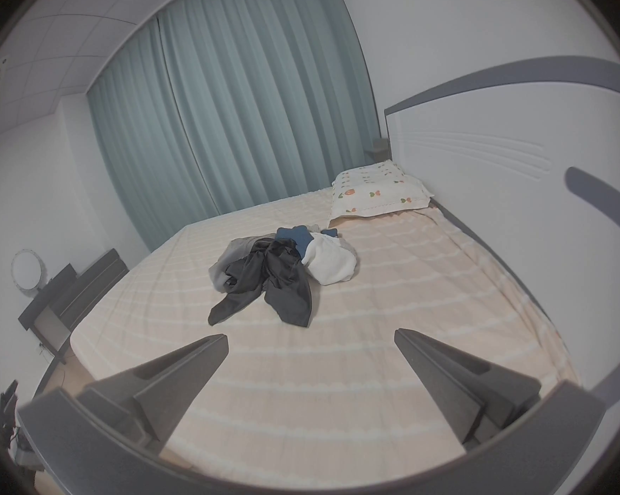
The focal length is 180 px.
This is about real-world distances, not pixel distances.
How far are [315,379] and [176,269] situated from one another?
2.925ft

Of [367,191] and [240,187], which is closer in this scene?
[367,191]

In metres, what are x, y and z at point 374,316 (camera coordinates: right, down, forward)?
(0.136, 0.147, 0.362)

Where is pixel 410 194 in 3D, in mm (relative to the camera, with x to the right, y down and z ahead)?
(409, -214, 668)

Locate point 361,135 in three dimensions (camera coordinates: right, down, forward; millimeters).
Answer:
(445, -956, 1384)

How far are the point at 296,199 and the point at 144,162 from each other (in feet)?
6.447

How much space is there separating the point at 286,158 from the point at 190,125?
101.4 centimetres

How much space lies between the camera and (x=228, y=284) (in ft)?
1.792

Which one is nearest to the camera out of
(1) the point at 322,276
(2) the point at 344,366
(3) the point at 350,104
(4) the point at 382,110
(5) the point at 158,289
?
(2) the point at 344,366

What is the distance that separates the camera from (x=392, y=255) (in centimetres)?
50.5

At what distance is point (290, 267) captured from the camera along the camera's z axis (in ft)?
1.717

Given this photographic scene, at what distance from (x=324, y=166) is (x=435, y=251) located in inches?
50.45

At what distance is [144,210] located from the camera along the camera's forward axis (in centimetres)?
188.7

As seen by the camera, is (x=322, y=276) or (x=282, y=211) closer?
(x=322, y=276)

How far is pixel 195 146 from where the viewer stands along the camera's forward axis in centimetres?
144.1

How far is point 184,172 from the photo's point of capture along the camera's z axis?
5.232 feet

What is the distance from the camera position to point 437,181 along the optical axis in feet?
1.919

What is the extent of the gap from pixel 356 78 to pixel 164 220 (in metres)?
2.613

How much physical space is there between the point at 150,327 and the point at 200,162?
1.620 m

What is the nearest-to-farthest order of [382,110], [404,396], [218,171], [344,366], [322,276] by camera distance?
[404,396] < [344,366] < [322,276] < [382,110] < [218,171]

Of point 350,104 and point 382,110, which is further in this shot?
point 350,104

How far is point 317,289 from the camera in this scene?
477mm

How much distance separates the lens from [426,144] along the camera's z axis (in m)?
0.596
